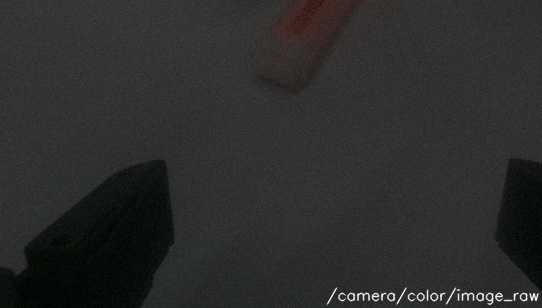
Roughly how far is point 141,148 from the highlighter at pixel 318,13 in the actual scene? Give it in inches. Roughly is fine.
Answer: 4
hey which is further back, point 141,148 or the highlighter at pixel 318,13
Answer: highlighter at pixel 318,13
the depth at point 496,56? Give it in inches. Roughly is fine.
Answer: 7
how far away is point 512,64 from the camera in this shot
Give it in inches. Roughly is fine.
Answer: 7
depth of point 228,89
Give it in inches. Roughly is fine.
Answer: 7
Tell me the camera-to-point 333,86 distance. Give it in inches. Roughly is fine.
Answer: 7
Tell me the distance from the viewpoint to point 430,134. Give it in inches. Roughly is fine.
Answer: 6
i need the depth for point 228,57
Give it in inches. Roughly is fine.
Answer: 7
